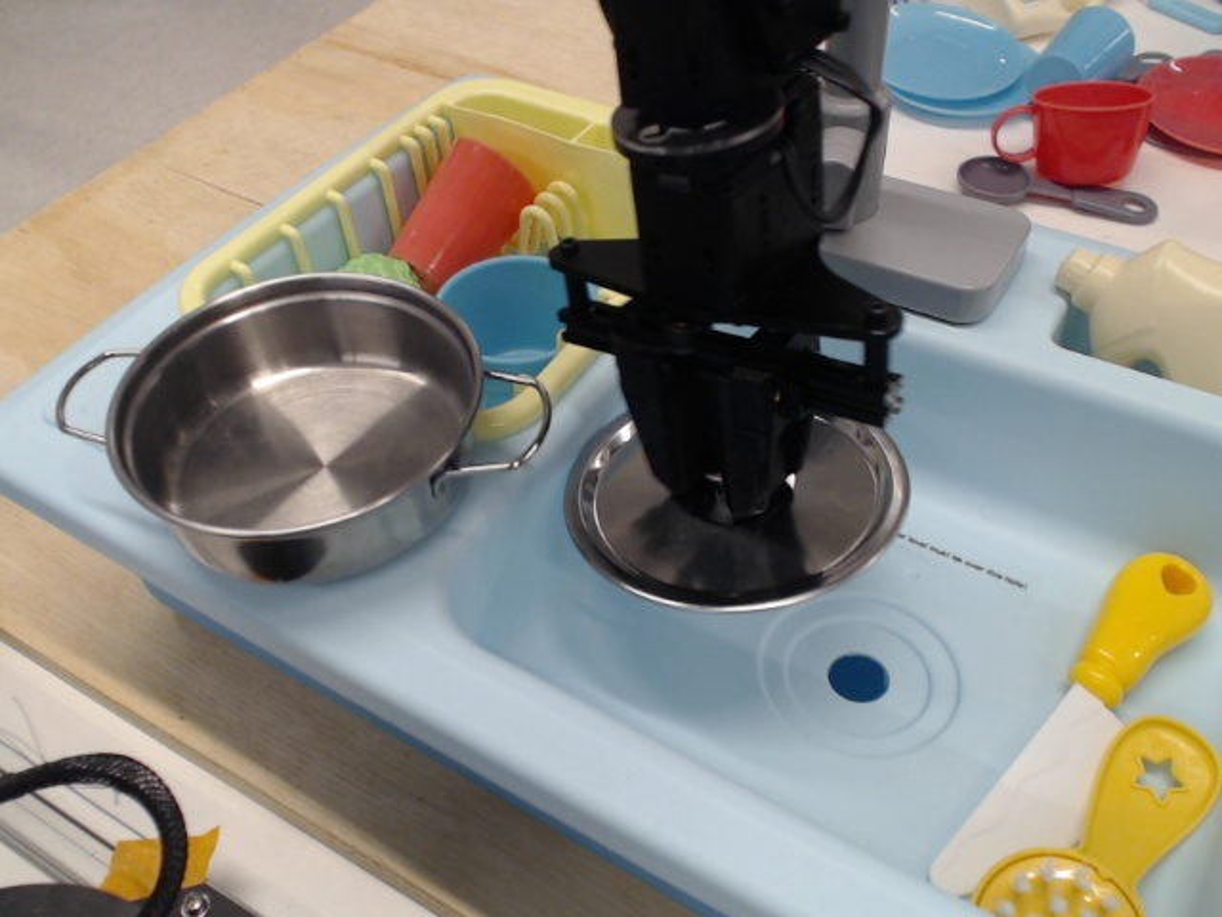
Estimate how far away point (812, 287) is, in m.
0.285
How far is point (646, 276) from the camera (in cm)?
29.1
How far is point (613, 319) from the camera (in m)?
0.320
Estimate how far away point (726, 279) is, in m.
0.276
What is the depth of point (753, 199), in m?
0.272
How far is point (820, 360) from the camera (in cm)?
29.1
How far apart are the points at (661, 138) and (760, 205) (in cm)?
3.4
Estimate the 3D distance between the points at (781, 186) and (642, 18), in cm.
5.5
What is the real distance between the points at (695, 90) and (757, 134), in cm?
1.7
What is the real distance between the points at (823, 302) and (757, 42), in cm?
6.2
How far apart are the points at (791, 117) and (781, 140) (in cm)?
0.6
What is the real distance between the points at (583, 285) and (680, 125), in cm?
7.3
